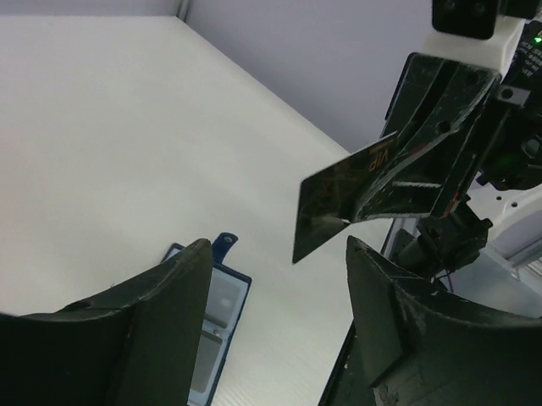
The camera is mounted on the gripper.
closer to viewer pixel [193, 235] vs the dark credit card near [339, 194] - The dark credit card near [339, 194]
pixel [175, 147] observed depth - 49.7 cm
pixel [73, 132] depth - 42.5 cm
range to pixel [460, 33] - 21.5 cm
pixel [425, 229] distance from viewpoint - 48.3 cm
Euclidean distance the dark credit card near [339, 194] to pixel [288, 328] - 25.5 cm
